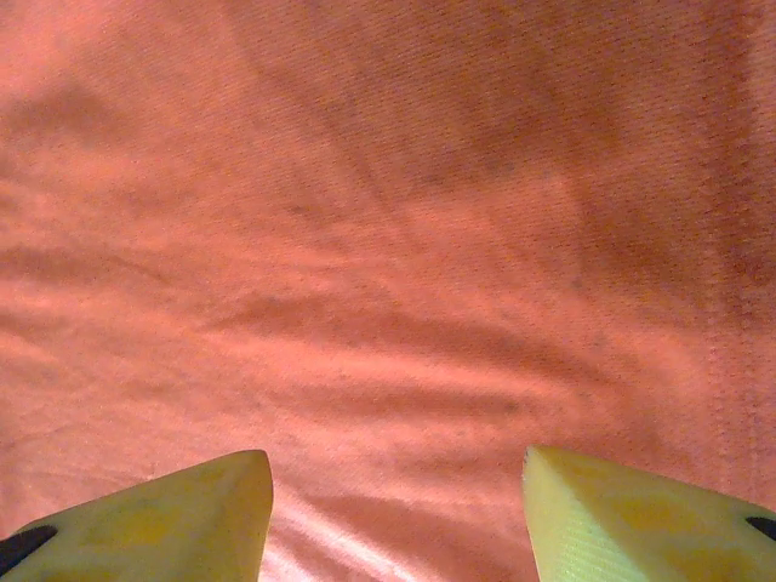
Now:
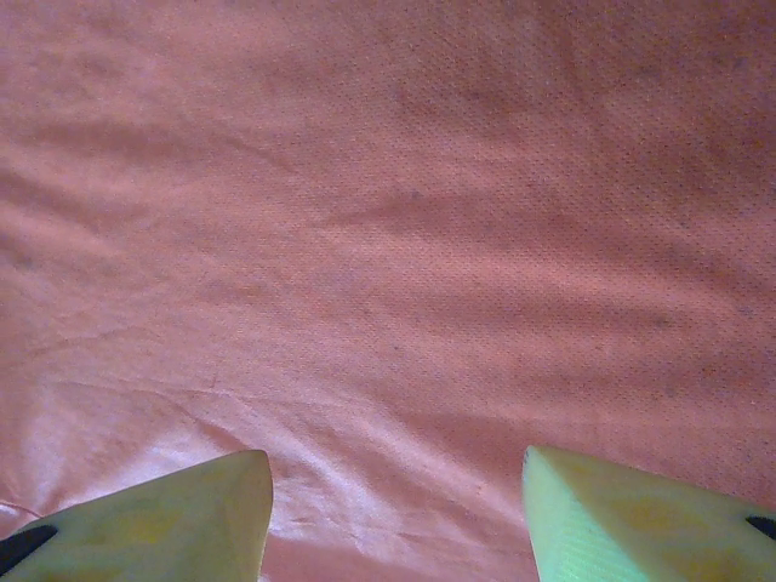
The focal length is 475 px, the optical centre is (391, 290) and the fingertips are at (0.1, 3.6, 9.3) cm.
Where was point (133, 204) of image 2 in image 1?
[54, 317]
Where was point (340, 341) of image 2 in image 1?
[243, 431]
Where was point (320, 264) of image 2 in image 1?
[211, 364]
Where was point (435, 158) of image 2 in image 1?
[279, 267]
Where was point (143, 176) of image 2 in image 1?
[56, 293]
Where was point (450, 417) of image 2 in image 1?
[352, 500]
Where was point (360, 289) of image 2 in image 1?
[248, 384]
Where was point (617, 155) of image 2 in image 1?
[431, 256]
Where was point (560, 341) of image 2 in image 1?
[426, 428]
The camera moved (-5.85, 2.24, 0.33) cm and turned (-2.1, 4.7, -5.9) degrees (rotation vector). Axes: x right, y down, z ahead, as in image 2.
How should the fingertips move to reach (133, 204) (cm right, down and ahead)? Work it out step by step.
In image 1: (54, 317)
Lens distortion: small
With the camera's turn undone = (54, 317) rotated by (2.1, -4.7, 5.9) degrees = (-8, 262)
Shift in x = -8 - 133 = -141 px
Pixels from centre = -8 - 391 = -399 px
Depth = (focal length * move right - pixels from centre * move ahead) / shift = (475 * (-5.85) - (-399) * 0.33) / (-141) = (-2778.75 - (-131.67)) / (-141) = -2647.08 / (-141) = 18.8 cm
Right of the camera = (x - centre x) * depth / focal length = (133 - 391) * 18.8 / 475 = -10.2 cm
Down from the camera = (y - centre y) * depth / focal length = (204 - 290) * 18.8 / 475 = -3.4 cm
From the fingertips = (right, down, depth) - fingertips = (-10.2, -3.4, 18.8) - (0.1, 3.6, 9.3) = (-10.3, -7.0, 9.5) cm
Between the fingers? no
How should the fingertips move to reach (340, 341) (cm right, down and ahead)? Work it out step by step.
In image 1: (243, 431)
Lens distortion: small
With the camera's turn undone = (243, 431) rotated by (2.1, -4.7, 5.9) degrees = (187, 398)
Shift in x = 187 - 340 = -153 px
Pixels from centre = 187 - 391 = -204 px
Depth = (focal length * move right - pixels from centre * move ahead) / shift = (475 * (-5.85) - (-204) * 0.33) / (-153) = (-2778.75 - (-67.32)) / (-153) = -2711.43 / (-153) = 17.7 cm
Right of the camera = (x - centre x) * depth / focal length = (340 - 391) * 17.7 / 475 = -1.9 cm
Down from the camera = (y - centre y) * depth / focal length = (341 - 290) * 17.7 / 475 = 1.9 cm
From the fingertips = (right, down, depth) - fingertips = (-1.9, 1.9, 17.7) - (0.1, 3.6, 9.3) = (-2.0, -1.7, 8.4) cm
Between the fingers? no
